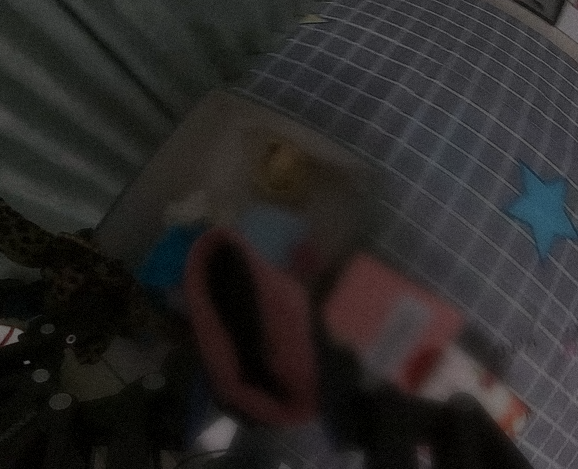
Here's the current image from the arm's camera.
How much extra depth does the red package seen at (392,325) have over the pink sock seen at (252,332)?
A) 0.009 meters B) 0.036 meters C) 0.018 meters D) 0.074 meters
D) 0.074 meters
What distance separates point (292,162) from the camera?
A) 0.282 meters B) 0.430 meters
A) 0.282 meters
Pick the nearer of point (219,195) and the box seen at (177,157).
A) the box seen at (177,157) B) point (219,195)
A) the box seen at (177,157)
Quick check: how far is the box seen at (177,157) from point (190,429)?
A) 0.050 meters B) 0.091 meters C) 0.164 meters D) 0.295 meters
D) 0.295 meters
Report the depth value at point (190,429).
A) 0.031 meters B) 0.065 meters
B) 0.065 meters
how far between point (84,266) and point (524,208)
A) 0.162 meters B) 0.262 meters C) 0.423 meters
C) 0.423 meters
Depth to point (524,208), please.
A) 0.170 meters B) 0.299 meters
B) 0.299 meters
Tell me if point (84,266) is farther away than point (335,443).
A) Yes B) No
A) Yes
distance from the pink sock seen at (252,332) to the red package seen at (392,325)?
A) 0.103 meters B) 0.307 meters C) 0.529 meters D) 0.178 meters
A) 0.103 meters
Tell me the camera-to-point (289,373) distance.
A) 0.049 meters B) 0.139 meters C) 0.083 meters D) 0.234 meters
C) 0.083 meters
